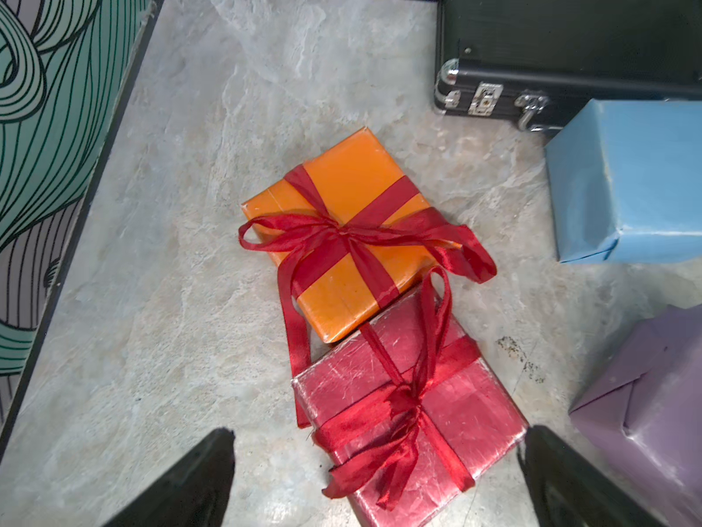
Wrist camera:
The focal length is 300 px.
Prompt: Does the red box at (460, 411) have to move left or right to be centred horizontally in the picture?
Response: Left

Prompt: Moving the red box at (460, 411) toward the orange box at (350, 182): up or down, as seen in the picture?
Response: Up

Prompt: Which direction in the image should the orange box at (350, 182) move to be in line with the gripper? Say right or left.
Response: Right

